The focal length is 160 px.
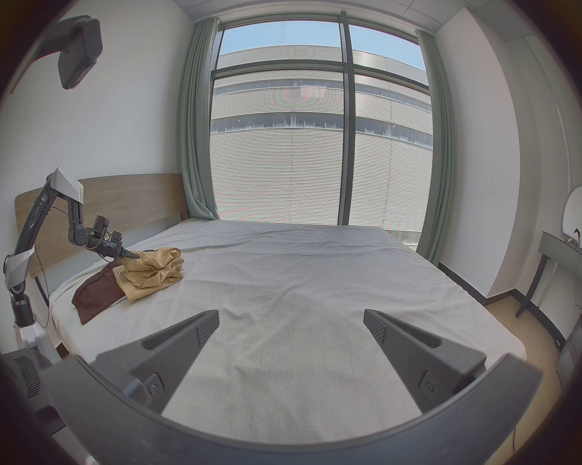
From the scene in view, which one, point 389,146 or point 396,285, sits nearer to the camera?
point 396,285

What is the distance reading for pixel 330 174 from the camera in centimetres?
146.0

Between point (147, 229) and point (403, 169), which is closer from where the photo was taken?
point (147, 229)

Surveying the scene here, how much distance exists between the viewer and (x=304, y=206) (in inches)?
60.78

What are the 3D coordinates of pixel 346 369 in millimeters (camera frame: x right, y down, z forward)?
(120, 294, 258)

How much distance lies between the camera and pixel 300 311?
1.432 ft

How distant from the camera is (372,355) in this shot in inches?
11.04

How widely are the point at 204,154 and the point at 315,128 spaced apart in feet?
3.57

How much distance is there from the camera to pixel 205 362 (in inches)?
10.35

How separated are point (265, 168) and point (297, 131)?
475mm

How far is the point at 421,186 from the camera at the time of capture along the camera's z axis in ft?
4.24

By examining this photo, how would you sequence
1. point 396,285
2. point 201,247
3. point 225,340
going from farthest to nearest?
point 201,247 > point 396,285 > point 225,340

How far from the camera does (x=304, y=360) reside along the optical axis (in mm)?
290

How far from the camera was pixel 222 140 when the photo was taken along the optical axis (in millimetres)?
1363

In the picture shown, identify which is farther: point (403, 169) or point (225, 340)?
point (403, 169)

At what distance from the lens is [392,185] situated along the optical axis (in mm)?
1333

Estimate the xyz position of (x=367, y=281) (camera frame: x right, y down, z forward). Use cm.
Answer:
(31.0, 19.6, 58.3)

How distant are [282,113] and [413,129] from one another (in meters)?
1.32

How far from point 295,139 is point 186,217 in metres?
1.36

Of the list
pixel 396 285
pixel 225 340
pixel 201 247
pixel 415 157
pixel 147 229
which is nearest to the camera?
pixel 225 340

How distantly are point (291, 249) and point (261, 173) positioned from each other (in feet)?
3.05

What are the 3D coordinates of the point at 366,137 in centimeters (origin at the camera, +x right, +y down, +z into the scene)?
(70.7, -87.8, 123.5)

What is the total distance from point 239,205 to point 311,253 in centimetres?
102.0
